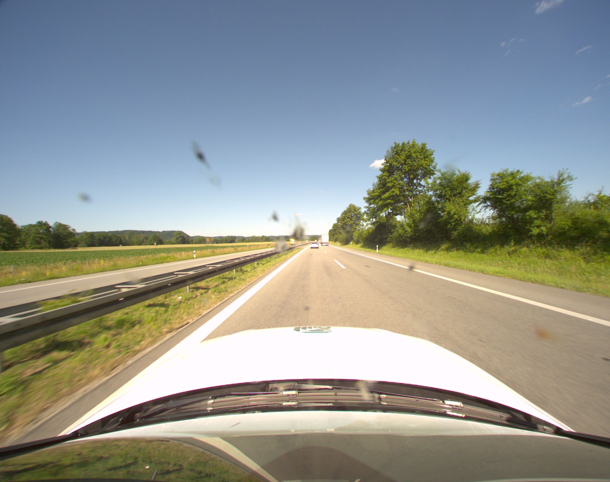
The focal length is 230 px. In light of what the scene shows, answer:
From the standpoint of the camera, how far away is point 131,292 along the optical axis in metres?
4.09

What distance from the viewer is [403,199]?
31.9 meters

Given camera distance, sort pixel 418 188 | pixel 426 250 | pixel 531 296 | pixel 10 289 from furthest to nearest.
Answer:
pixel 418 188, pixel 426 250, pixel 10 289, pixel 531 296

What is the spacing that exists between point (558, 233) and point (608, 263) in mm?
3906

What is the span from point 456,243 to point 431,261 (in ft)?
19.6

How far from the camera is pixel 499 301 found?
560 cm

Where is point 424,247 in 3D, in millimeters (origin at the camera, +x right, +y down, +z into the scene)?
(12418, 772, 24689)

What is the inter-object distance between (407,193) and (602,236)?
67.3 ft

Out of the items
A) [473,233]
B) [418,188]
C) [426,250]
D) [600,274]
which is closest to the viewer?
[600,274]

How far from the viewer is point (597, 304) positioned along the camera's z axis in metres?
5.31

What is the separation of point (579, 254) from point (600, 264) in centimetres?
140

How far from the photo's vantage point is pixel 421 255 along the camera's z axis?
18.7 m

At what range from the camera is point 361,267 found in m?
13.2

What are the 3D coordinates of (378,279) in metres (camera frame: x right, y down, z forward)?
(2.72, 1.54, 9.00)

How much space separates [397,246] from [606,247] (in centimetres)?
2171

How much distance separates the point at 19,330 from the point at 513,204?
20266 mm

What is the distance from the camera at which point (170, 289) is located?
523 centimetres

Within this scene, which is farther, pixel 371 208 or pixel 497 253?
pixel 371 208

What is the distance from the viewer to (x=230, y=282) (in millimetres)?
8118

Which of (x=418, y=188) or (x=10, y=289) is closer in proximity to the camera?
(x=10, y=289)

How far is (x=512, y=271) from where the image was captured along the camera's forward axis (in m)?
10.0

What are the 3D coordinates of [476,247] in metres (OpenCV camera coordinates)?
(12.52, 0.54, 17.05)

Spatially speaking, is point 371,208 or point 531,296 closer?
point 531,296
